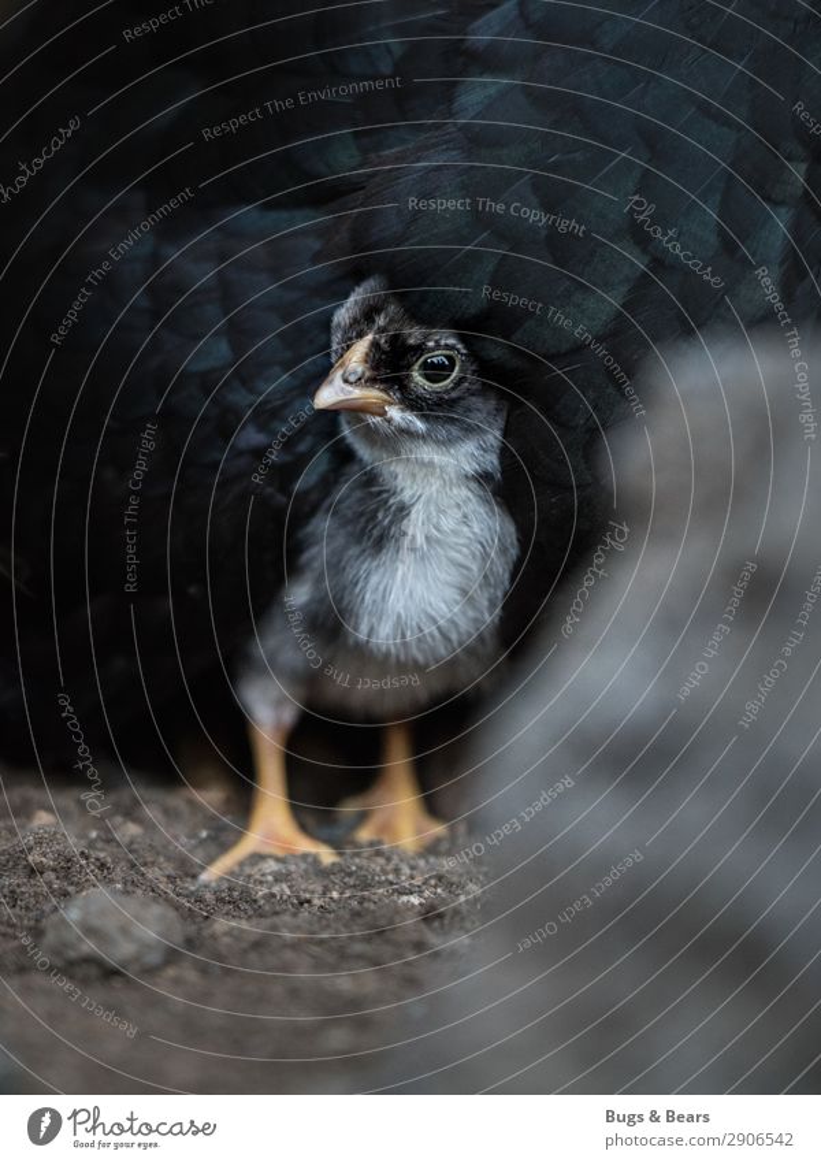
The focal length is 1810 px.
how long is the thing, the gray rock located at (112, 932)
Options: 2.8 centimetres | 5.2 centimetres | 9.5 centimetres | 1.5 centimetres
2.8 centimetres
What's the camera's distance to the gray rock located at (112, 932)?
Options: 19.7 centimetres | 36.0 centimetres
36.0 centimetres
